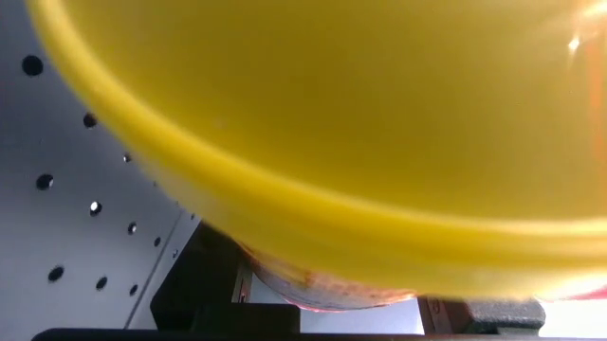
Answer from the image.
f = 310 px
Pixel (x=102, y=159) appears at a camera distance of 4 in.
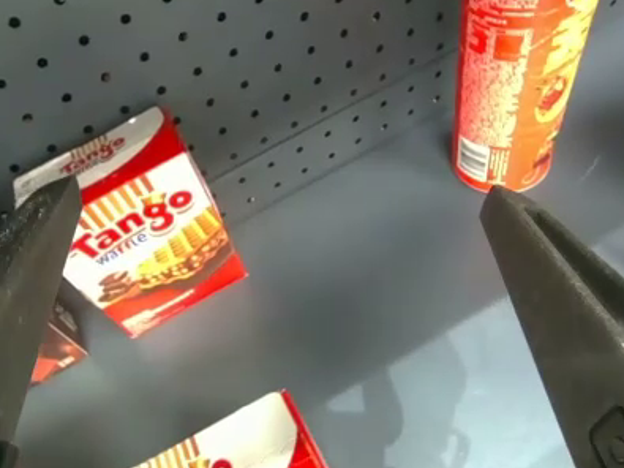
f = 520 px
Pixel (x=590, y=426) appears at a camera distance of 4 in.
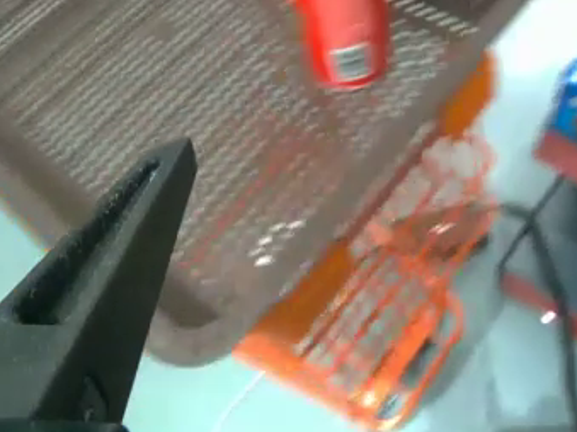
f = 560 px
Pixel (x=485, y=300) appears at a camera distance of 41 in.
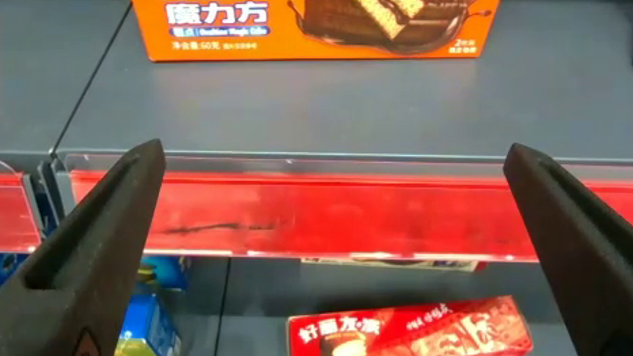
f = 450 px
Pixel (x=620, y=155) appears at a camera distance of 8 in.
